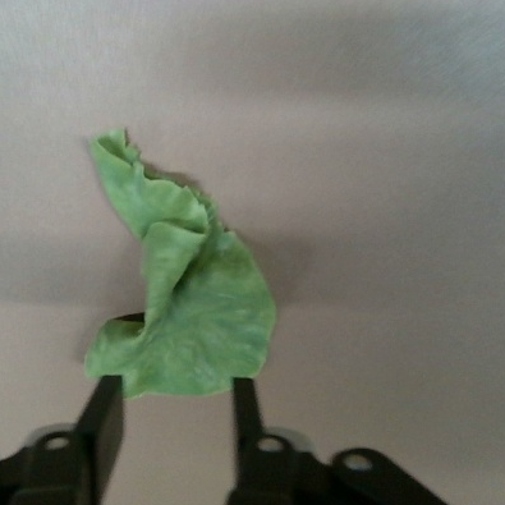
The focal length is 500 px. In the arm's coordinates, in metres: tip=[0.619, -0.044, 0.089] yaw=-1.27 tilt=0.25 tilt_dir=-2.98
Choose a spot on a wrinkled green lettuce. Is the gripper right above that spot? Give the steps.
Wrinkled green lettuce: at (201, 335)
Where the gripper would land: (191, 307)
Gap right in the image ≈ 0.004 m
Gap up in the image ≈ -0.017 m
Image right, in the arm's axes = (cos(yaw), sin(yaw)) = (cos(-1.27), sin(-1.27)) = (0.296, -0.955)
Image up, in the arm's axes = (-sin(yaw), cos(yaw)) = (0.955, 0.296)
Move = gap right × image right + gap up × image up = 0.004 × (0.296, -0.955) + (-0.017) × (0.955, 0.296) = (-0.015, -0.009) m
Goal = tip + move = (0.619, -0.044) + (-0.015, -0.009) = (0.604, -0.053) m
Length of the move = √((-0.015)² + (-0.009)²) = 0.017 m
Lined up (within 0.02 m)? 0.017 < 0.02, so yes
